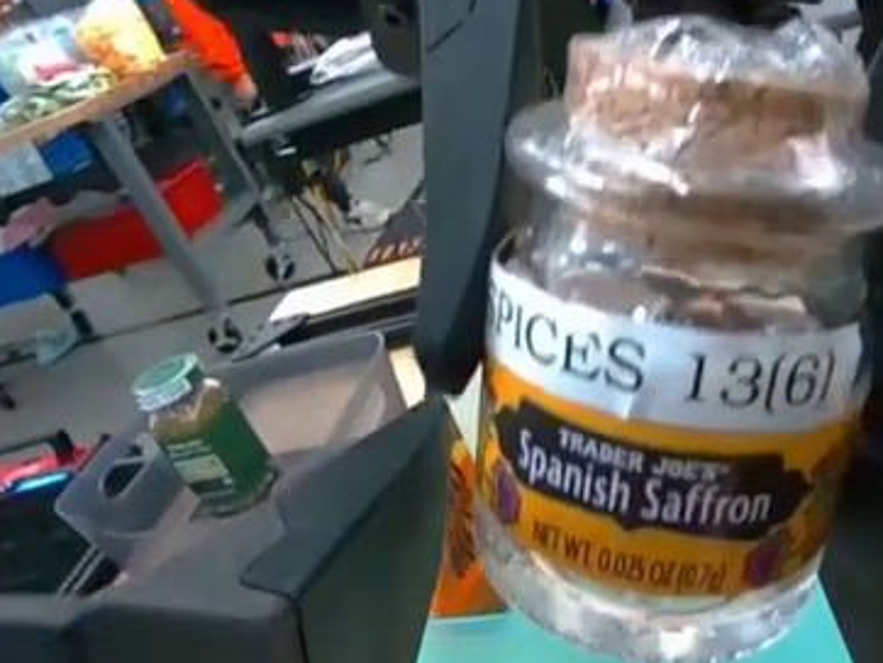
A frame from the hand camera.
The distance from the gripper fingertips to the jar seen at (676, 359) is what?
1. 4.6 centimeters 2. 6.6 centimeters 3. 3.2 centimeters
1

